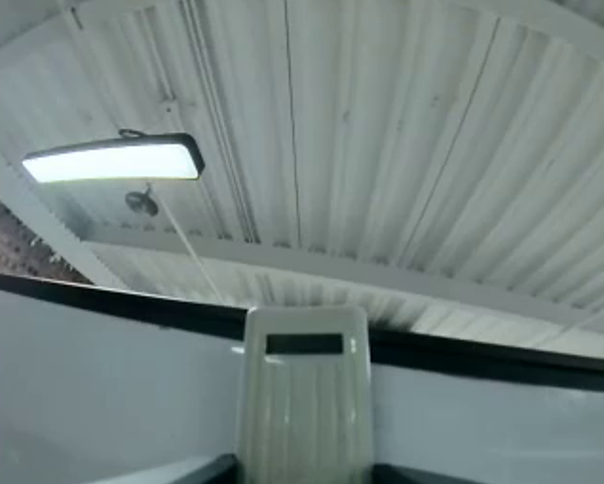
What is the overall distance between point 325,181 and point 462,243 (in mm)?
984

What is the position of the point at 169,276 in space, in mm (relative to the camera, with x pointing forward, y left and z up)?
(3219, 1564, -362)

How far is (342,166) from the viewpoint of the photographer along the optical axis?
1564mm

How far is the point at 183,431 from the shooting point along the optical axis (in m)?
0.131

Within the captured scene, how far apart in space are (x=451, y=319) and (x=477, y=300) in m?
0.676

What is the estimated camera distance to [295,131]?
1460 mm

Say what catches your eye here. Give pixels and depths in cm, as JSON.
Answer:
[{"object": "whiteboard", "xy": [61, 384], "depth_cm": 16.3}, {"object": "eraser", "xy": [304, 441], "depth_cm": 8.3}]

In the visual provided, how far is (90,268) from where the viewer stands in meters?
2.581

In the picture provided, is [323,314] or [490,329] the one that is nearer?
[323,314]

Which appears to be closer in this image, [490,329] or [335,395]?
[335,395]

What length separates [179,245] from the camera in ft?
7.695

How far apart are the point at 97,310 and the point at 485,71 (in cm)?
140.6

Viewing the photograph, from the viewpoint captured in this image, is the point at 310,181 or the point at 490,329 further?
the point at 490,329

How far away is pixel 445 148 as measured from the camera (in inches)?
52.05

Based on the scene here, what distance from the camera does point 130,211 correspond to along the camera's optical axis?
2306 millimetres

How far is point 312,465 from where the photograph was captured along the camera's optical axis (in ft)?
0.262

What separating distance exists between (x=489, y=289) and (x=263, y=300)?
2.290 metres

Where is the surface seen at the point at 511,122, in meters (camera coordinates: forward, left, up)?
(1.108, -0.909, 0.571)
